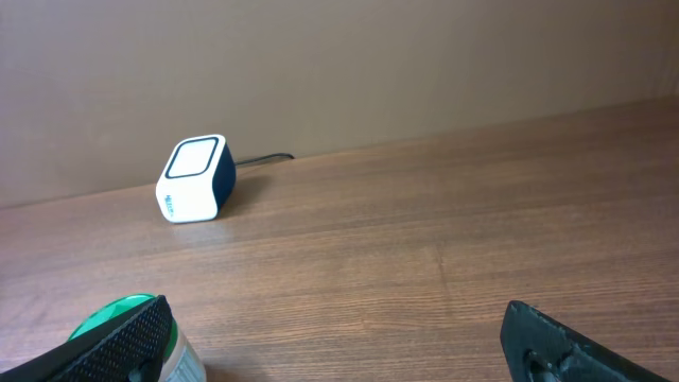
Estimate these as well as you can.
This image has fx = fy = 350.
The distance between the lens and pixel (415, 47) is 53.0 centimetres.
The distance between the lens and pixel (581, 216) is 35.2 centimetres.
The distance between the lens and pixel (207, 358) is 29.3 centimetres.
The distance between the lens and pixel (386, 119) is 59.0 centimetres.
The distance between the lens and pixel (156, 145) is 63.0 centimetres.
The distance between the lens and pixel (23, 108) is 60.1 centimetres.
